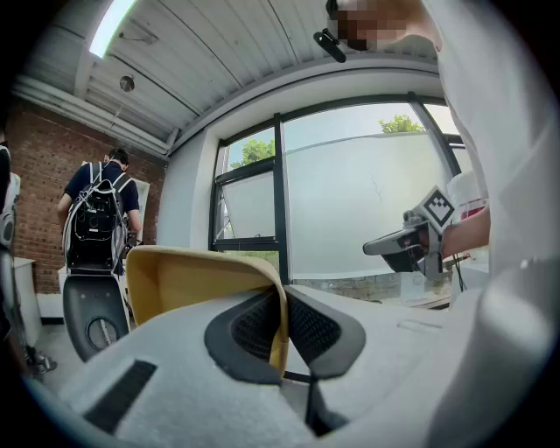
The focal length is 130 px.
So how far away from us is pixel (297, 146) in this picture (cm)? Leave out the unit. 129.3
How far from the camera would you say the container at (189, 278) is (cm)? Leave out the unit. 11.7
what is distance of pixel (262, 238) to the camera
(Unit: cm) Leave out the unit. 118.7
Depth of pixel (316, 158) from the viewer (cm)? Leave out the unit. 120.5
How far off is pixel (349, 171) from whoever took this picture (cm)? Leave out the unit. 108.0
